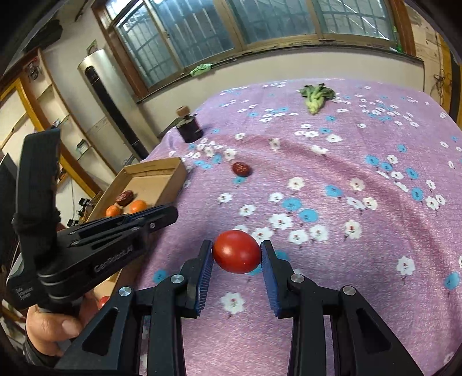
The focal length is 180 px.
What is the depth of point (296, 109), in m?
0.365
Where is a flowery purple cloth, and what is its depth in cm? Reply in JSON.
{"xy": [353, 191], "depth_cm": 18.5}
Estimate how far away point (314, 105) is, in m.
0.323
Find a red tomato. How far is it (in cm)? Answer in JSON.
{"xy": [236, 251], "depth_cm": 10.5}
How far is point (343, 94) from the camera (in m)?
0.358
